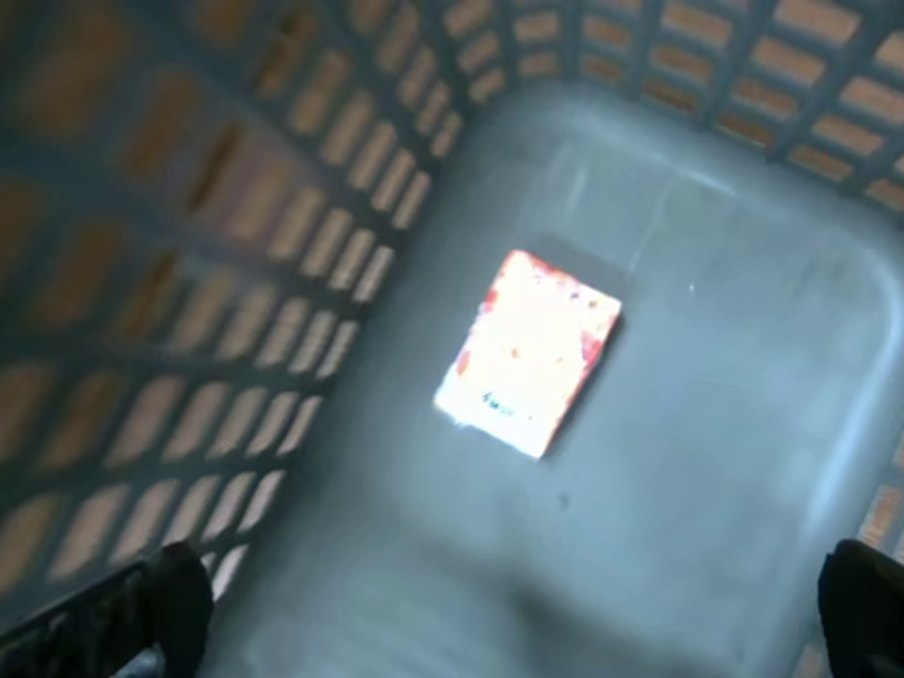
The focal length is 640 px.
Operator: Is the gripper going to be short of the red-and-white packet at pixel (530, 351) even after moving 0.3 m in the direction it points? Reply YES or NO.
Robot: NO
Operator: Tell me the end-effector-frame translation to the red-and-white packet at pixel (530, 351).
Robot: right: 0.005 m, down: 0.035 m, forward: 0.149 m
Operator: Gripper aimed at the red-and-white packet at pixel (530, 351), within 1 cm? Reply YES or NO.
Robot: NO
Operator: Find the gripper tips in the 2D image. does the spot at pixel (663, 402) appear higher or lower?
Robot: higher
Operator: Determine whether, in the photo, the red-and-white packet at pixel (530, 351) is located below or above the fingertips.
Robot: above
